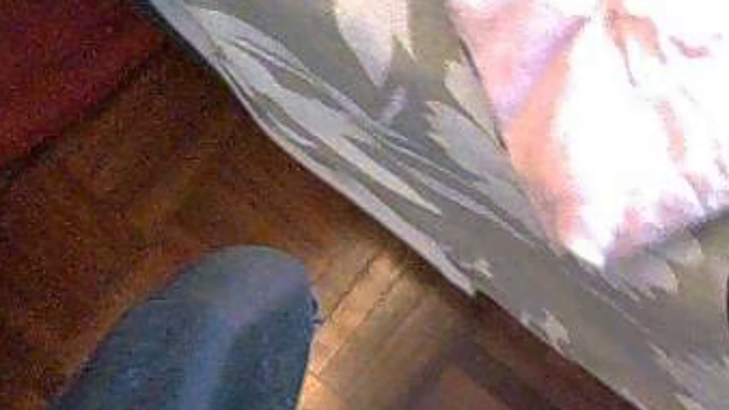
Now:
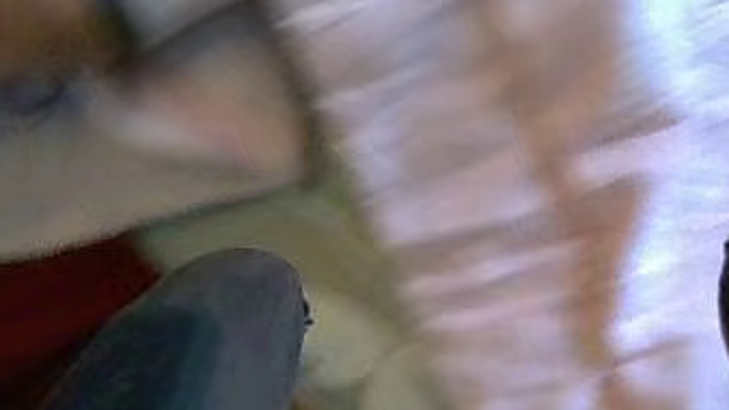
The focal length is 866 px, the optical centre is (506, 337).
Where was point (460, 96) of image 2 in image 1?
out of view
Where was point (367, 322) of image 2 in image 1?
out of view
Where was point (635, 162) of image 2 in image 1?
out of view
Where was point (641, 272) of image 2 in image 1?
out of view
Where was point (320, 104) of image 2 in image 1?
out of view
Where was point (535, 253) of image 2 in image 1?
out of view
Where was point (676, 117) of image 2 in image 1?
out of view
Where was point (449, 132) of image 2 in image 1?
out of view
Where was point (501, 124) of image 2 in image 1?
out of view
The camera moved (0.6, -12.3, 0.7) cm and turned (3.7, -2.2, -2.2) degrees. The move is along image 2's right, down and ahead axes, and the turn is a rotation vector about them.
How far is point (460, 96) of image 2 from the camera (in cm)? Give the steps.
Same point in image 1: out of view, so can't triangulate
Depth by eye ≈ 23.4 cm
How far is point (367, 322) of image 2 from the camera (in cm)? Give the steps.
Same point in image 1: out of view, so can't triangulate
Depth by eye ≈ 27.9 cm
